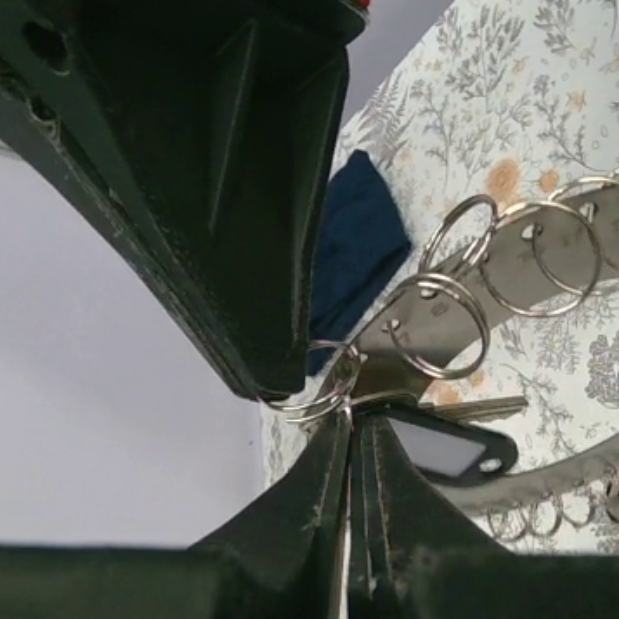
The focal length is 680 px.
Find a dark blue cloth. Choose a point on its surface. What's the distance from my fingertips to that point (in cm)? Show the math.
Where the fingertips would meet: at (348, 428), depth ≈ 14.9 cm
Dark blue cloth: at (363, 248), depth ≈ 71.5 cm
Forward = object depth − fingertip depth = 71.5 − 14.9 = 56.6 cm
Right of the fingertips ≈ 0.2 cm
Down from the fingertips ≈ -11.9 cm
Total distance = √(forward² + right² + down²) = √(56.6² + 0.2² + (-11.9)²) = 57.8 cm
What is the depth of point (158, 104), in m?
0.13
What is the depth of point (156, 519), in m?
0.79
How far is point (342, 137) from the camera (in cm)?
85.3
